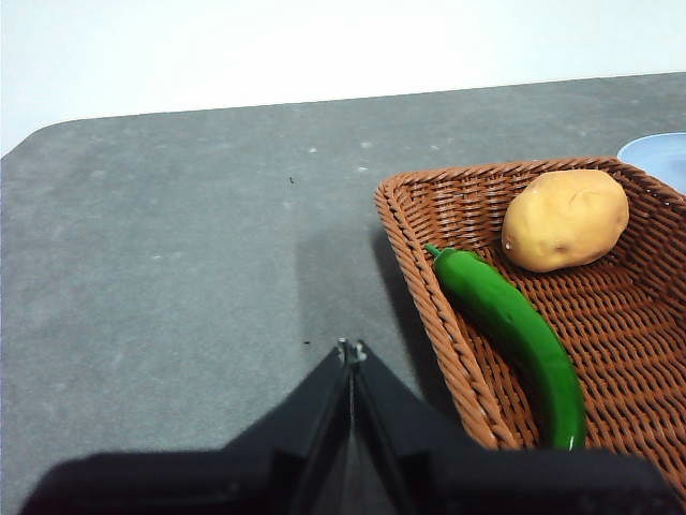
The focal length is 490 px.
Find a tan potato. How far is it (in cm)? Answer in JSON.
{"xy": [568, 217], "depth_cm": 29.9}
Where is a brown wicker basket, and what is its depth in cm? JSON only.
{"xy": [615, 310], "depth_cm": 30.1}
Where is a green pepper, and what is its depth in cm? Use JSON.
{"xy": [501, 311], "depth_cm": 26.4}
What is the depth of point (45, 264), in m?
0.387
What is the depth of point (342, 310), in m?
0.329
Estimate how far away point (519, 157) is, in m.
0.542
